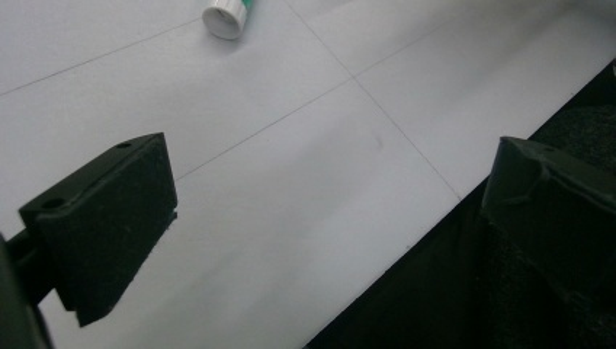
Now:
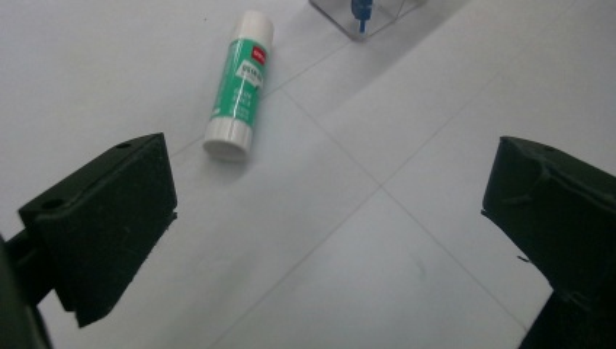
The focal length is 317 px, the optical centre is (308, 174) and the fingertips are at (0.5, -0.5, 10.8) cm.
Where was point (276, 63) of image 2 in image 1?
out of view
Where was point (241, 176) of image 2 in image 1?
[235, 52]
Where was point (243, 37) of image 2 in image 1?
out of view
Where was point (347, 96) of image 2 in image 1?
[334, 5]
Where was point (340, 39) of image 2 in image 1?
out of view
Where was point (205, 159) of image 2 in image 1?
[203, 34]
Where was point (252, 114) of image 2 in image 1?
out of view
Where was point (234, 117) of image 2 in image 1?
out of view
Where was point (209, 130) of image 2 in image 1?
[209, 2]
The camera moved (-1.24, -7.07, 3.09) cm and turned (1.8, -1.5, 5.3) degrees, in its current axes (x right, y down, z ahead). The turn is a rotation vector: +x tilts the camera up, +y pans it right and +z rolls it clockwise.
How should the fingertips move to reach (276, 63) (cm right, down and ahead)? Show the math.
Same point in image 1: out of view, so can't triangulate
Depth ≈ 21.6 cm
Right of the camera = (x − centre x) × depth ÷ focal length = (276 − 308) × 21.6 ÷ 317 = -2.2 cm
Down from the camera = (y − centre y) × depth ÷ focal length = (63 − 174) × 21.6 ÷ 317 = -7.6 cm
Offset = (right, down, depth) − fingertips = (-2.2, -7.6, 21.6) − (0.5, -0.5, 10.8) = (-2.7, -7.1, 10.8) cm
Would the fingertips close on that exact spot? no
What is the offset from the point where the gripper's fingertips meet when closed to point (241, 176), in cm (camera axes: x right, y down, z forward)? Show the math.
Same point in image 1: (235, 52)
Lens distortion: small
With the camera's turn undone = (235, 52) rotated by (-1.8, 1.5, -5.3) degrees = (234, 71)
Parallax in y = 71 − 176 = -105 px
Pixels from centre = 71 − 174 = -103 px
Depth = (focal length × move down − pixels from centre × move ahead) ÷ parallax = (317 × (-7.07) − (-103) × 3.09) ÷ (-105) = (-2241.19 − (-318.27)) ÷ (-105) = -1922.92 ÷ (-105) = 18.3 cm
Right of the camera = (x − centre x) × depth ÷ focal length = (241 − 308) × 18.3 ÷ 317 = -3.9 cm
Down from the camera = (y − centre y) × depth ÷ focal length = (176 − 174) × 18.3 ÷ 317 = 0.1 cm
Offset = (right, down, depth) − fingertips = (-3.9, 0.1, 18.3) − (0.5, -0.5, 10.8) = (-4.4, 0.6, 7.5) cm
Would the fingertips close on that exact spot? no
